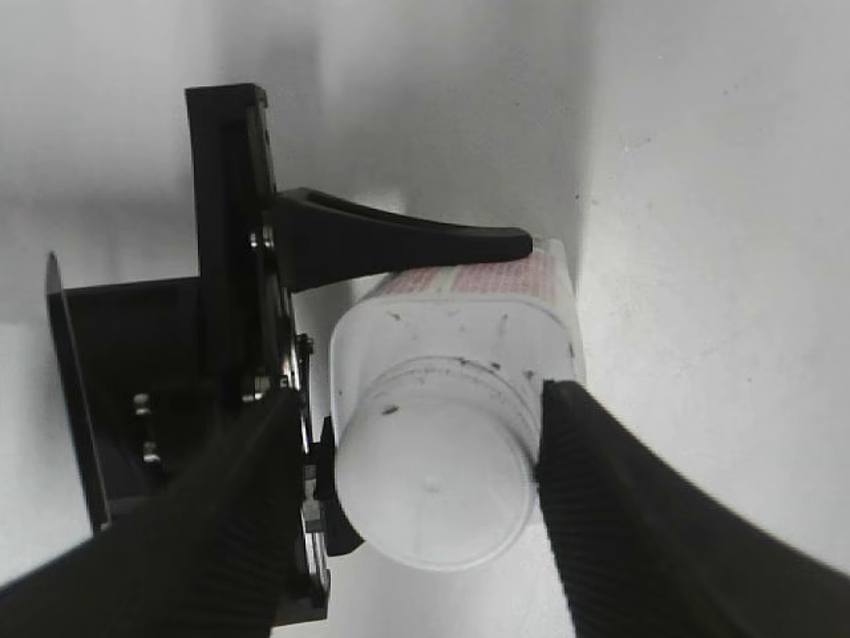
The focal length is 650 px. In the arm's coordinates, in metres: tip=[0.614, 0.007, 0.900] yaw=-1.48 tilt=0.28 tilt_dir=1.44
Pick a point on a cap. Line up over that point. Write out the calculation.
Cap: pixel (430, 484)
Where the gripper would land: (421, 431)
Gap right in the picture ~ 0.003 m
Gap up in the picture ~ -0.007 m
Picture right, in the arm's axes = (cos(yaw), sin(yaw)) = (cos(-1.48), sin(-1.48)) = (0.091, -0.996)
Picture up, in the arm's axes = (-sin(yaw), cos(yaw)) = (0.996, 0.091)
Move = gap right * picture right + gap up * picture up = 0.003 * (0.091, -0.996) + (-0.007) * (0.996, 0.091) = (-0.007, -0.004) m
Target = tip + move = (0.614, 0.007) + (-0.007, -0.004) = (0.607, 0.003) m
Length of the move = sqrt((-0.007)**2 + (-0.004)**2) = 0.008 m
Lined up before moving (within 0.02 m)? 0.008 < 0.02, so yes
